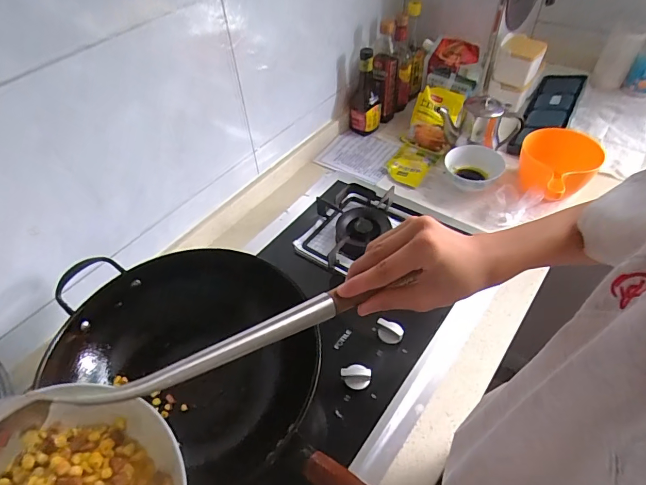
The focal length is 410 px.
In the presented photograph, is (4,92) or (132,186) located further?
(132,186)

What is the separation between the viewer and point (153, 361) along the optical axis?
581 millimetres

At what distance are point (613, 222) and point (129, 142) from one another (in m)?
0.630

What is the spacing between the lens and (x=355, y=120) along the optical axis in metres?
1.053

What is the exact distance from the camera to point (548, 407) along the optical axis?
0.968 feet

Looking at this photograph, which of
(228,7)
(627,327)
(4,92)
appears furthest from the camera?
(228,7)

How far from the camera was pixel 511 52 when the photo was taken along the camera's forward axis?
101.5 centimetres

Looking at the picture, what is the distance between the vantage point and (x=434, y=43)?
101.3 centimetres

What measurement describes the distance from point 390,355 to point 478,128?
569 millimetres

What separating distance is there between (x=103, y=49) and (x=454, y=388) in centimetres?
68.0

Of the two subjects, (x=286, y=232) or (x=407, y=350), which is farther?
(x=286, y=232)

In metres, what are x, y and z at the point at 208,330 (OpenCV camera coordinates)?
(-0.167, 0.130, 0.595)

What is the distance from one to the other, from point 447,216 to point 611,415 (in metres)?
0.645

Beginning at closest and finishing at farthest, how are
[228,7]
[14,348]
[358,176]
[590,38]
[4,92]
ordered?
[4,92] < [14,348] < [228,7] < [358,176] < [590,38]

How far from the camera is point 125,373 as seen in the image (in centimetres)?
57.1

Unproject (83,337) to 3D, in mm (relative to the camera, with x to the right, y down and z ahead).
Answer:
(-334, 133, 567)

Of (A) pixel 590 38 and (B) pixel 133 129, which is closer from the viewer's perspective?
(B) pixel 133 129

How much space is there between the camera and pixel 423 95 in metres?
1.001

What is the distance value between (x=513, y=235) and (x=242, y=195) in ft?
1.996

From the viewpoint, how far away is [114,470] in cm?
29.4

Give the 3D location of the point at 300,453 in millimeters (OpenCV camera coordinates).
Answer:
(-23, 217, 414)

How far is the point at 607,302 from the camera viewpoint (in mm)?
305

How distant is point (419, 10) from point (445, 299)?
3.094 ft
